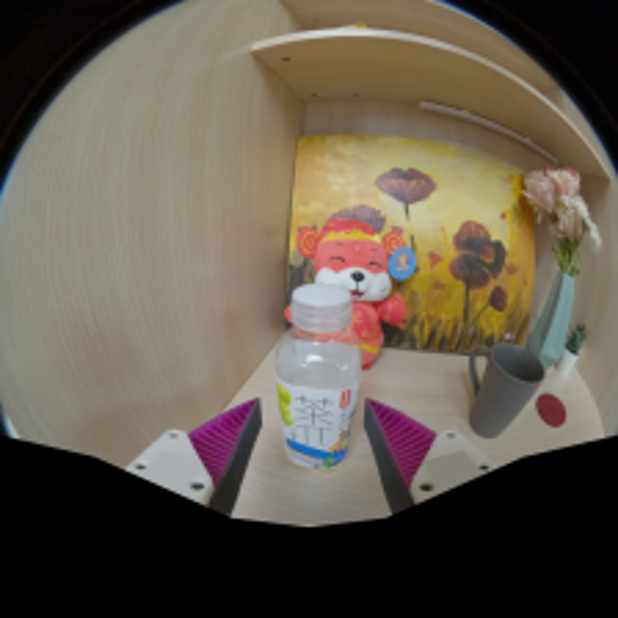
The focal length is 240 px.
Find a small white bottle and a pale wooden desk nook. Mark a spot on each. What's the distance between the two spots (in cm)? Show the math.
Small white bottle: at (318, 360), depth ≈ 16.0 cm
Pale wooden desk nook: at (434, 390), depth ≈ 31.6 cm
Offset across the image ≈ 20.4 cm
Depth offset = 31.6 - 16.0 = 15.6 cm
Straight-line distance = sqrt(offset across the image^2 + depth offset^2) = sqrt(20.4^2 + 15.6^2) = 25.7 cm
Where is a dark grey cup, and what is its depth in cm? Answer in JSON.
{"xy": [500, 401], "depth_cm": 18.5}
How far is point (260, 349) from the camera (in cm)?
38.9
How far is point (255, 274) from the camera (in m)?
0.341
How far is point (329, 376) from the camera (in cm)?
15.7
